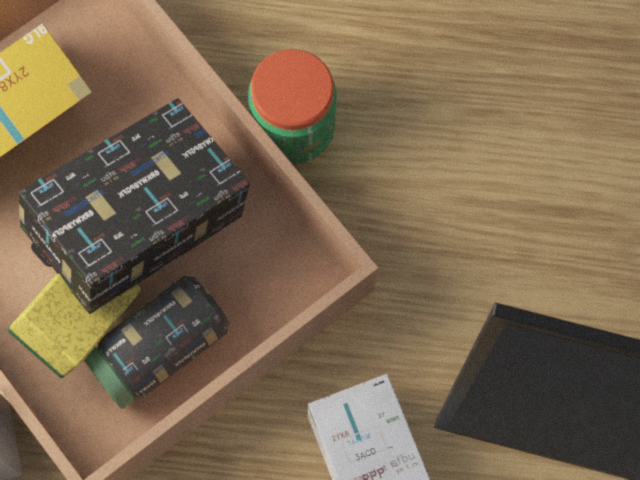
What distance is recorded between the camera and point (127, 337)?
121.9 cm

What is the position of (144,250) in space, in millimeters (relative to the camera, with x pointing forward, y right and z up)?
(1175, -138, -8)

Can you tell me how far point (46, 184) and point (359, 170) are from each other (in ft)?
0.95

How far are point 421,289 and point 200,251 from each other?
0.639 feet

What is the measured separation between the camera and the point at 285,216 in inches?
51.69

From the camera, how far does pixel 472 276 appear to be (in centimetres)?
130.3

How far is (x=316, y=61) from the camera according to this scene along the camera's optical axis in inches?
49.47

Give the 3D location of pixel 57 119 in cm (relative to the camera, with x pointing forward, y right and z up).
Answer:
(133.6, -23.4, 10.8)

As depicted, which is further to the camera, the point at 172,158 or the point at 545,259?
the point at 545,259

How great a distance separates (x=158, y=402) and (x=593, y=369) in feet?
1.64

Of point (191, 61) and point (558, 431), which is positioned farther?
point (191, 61)

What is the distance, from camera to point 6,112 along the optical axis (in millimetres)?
1233

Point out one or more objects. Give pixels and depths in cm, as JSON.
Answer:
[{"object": "sponge", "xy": [65, 325], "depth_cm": 119.9}]

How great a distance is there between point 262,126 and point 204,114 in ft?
0.31

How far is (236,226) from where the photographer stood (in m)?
1.31

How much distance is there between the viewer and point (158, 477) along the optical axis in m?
1.25

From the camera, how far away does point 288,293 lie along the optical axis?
129.3 centimetres

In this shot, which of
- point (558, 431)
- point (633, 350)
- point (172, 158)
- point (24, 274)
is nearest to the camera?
point (633, 350)
